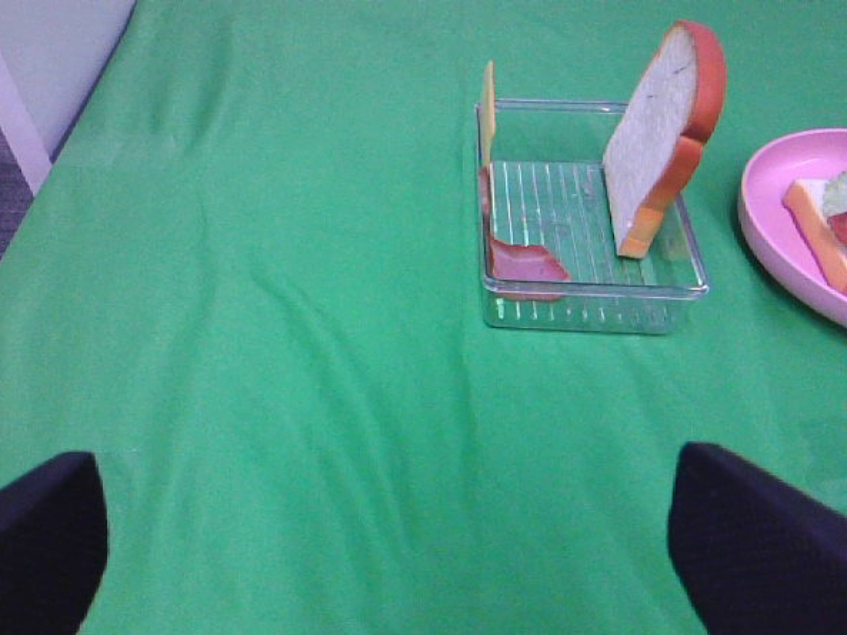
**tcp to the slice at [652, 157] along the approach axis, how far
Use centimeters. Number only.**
36.1

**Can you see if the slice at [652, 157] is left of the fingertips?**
No

